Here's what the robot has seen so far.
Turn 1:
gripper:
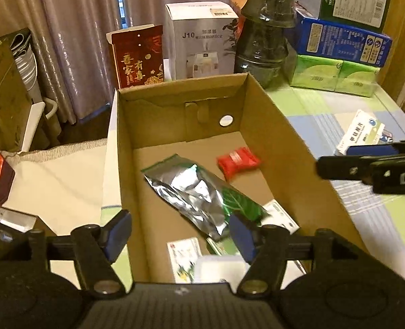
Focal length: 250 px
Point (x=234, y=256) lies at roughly 26.6 centimetres from the camera.
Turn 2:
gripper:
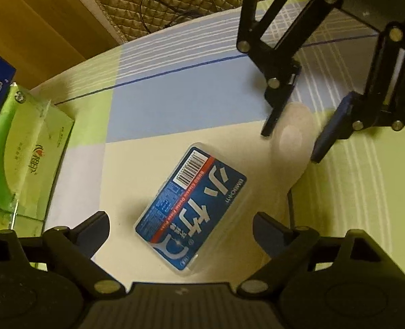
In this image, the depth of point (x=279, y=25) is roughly 22.9 centimetres.
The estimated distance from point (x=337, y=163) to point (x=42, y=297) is 18.9 centimetres.
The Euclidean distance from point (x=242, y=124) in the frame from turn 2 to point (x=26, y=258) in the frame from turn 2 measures 18.1 centimetres.
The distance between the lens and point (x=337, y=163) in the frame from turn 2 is 17.0 centimetres.
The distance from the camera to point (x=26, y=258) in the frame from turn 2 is 6.2 centimetres.
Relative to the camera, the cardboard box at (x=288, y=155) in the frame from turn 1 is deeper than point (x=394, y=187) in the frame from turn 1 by 18.9 centimetres.
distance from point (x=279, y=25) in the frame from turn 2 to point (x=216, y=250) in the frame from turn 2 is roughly 22.6 centimetres
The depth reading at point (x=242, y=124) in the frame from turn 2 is 20.6 centimetres.
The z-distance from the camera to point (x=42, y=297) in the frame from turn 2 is 4.8 centimetres.
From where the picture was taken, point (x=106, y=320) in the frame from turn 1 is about 4.7 centimetres away.
